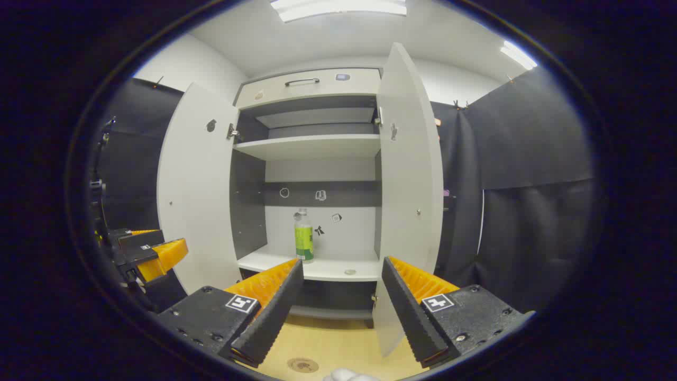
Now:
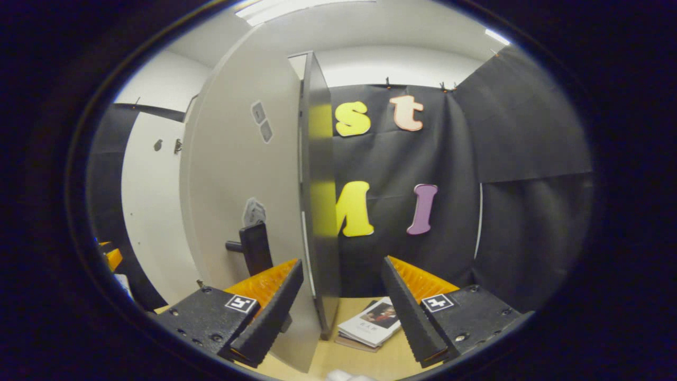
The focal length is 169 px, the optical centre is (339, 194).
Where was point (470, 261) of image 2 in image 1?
[474, 256]
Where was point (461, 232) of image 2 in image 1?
[466, 230]
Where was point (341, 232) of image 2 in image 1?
hidden
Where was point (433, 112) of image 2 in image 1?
[448, 127]
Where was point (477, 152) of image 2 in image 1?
[482, 164]
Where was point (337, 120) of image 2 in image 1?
hidden
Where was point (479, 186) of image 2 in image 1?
[482, 192]
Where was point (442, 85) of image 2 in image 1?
[455, 103]
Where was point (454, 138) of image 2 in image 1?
[464, 152]
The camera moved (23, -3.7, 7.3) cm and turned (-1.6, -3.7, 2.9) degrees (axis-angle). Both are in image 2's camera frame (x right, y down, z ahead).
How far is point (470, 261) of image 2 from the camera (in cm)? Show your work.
In image 1: (474, 256)
Lens distortion: too large to triangulate
Estimated depth ≈ 69.4 cm
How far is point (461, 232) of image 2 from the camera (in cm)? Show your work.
In image 1: (466, 230)
Lens distortion: too large to triangulate
Estimated depth ≈ 72.5 cm
